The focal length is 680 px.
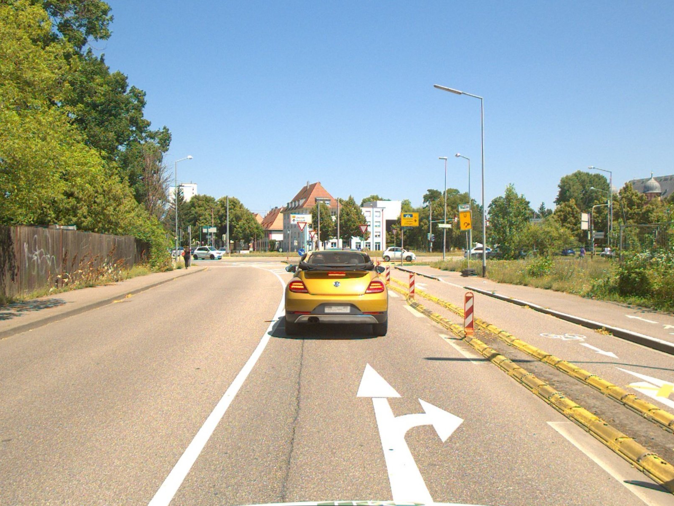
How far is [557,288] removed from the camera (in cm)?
2262

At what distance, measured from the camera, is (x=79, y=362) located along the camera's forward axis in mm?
9333

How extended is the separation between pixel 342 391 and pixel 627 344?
19.6 ft

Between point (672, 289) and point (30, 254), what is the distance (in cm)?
1794

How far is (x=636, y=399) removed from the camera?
6830 millimetres

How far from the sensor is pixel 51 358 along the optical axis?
9796 millimetres

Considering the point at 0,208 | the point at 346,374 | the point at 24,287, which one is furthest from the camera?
the point at 24,287

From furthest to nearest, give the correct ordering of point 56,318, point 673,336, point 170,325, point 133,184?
point 133,184, point 56,318, point 170,325, point 673,336

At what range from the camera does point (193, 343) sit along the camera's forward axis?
36.5 feet

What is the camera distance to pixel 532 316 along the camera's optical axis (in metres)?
15.3

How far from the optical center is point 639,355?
392 inches

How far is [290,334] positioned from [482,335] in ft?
11.1

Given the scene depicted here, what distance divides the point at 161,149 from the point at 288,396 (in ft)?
165

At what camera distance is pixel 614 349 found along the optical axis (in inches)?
416

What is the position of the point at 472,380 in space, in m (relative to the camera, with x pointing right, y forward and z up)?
(1.58, 7.97, -1.42)

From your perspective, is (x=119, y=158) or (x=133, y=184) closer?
(x=119, y=158)

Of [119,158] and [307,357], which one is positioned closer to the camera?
[307,357]

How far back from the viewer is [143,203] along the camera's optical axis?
43.5m

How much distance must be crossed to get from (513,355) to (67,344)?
7139 millimetres

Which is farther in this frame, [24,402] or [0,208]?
[0,208]

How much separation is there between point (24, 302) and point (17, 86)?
18.7 feet

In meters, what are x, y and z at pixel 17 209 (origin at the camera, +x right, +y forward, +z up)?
(-8.65, 18.38, 1.12)

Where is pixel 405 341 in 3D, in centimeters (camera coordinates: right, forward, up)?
(112, 1105, -136)
